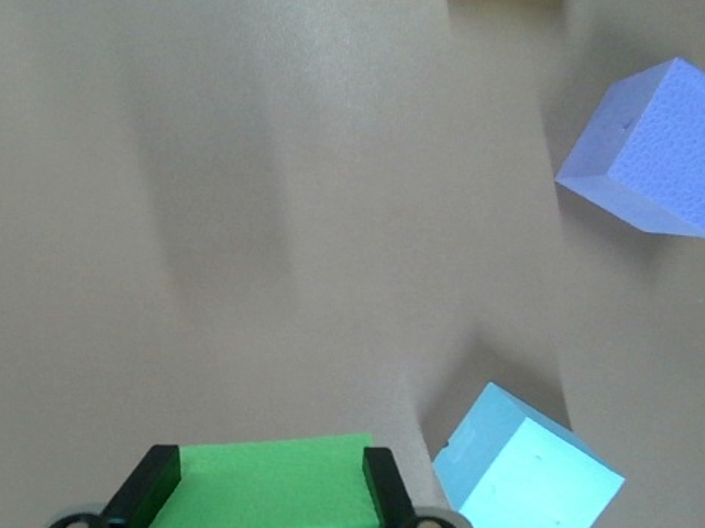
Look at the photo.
If you measured straight from the surface at <595, 269> to the surface at <681, 480> with a ruler, what would you get? Measure in meters. About 0.139 metres.
Tell me if the surface at <582, 481> is beyond 0.5 metres from the camera. no
Estimate how far from the lens the surface at <288, 462> is. Measure in meters. It's 0.156 metres away.
What's the 3D distance the surface at <288, 462> to the surface at <582, 481>? Measure in meters. Around 0.197 metres.
